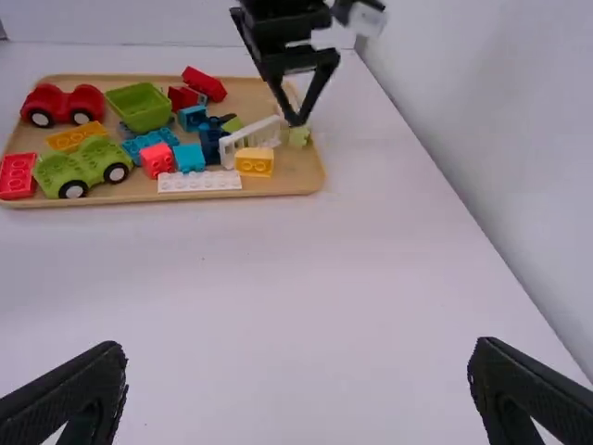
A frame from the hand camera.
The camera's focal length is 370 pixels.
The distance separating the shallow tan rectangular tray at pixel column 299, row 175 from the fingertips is 396 millimetres.
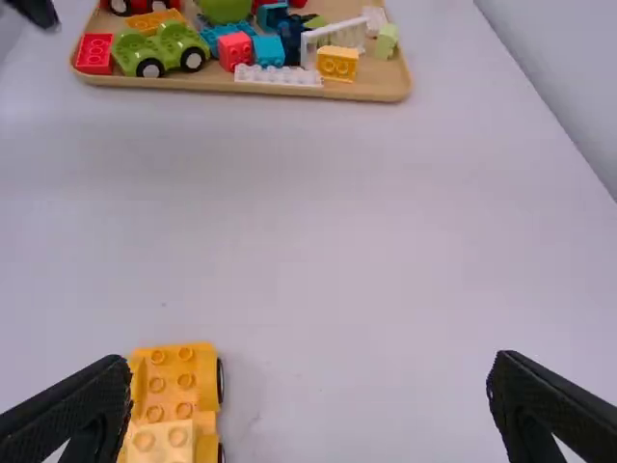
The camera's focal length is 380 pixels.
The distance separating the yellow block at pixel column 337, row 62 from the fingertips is 408 millimetres.
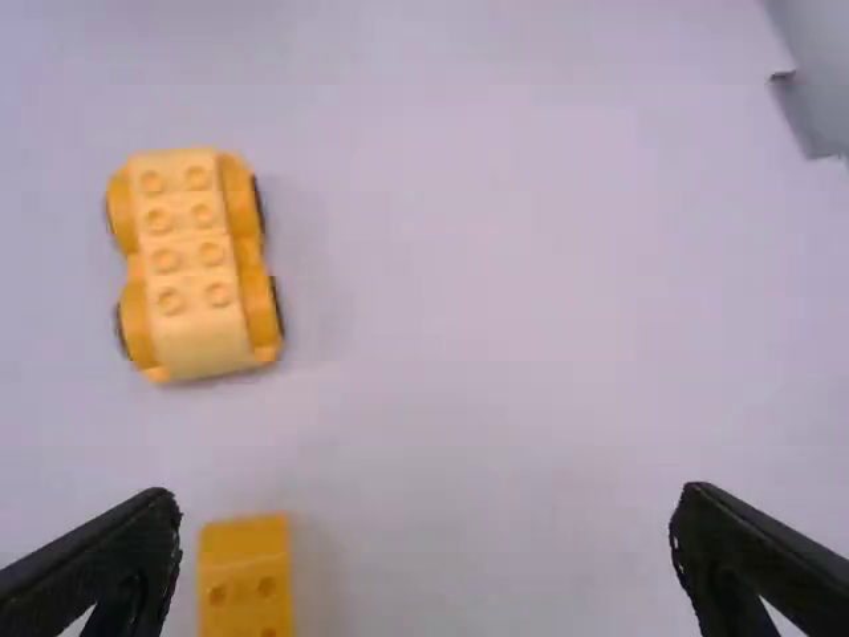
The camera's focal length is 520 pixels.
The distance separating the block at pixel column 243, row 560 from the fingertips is 120 millimetres.
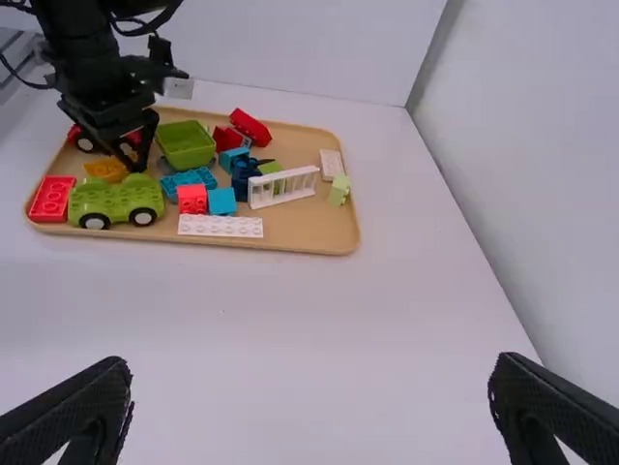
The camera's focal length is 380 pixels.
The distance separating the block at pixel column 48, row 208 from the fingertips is 421 millimetres.
